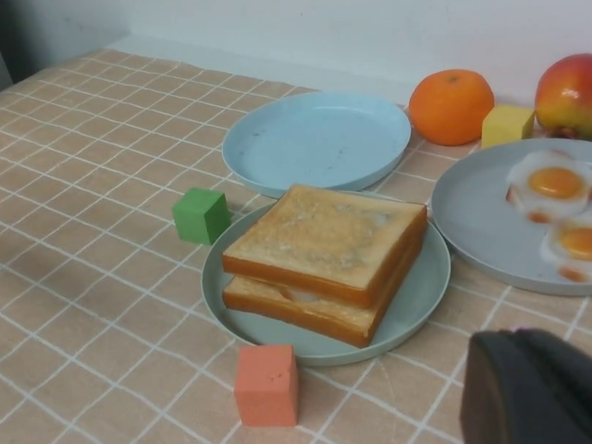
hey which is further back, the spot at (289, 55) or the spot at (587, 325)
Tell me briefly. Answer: the spot at (289, 55)
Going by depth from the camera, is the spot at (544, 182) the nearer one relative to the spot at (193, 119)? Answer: Yep
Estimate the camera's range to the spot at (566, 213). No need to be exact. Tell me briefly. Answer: 54 centimeters.
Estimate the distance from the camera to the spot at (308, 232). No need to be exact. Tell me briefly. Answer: Looks like 50 centimeters.
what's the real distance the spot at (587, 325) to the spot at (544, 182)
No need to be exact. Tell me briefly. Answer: Roughly 15 centimeters in a straight line.
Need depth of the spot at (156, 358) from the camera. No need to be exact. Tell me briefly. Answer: Approximately 47 centimeters.
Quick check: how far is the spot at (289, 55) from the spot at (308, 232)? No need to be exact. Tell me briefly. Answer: Roughly 41 centimeters in a straight line.
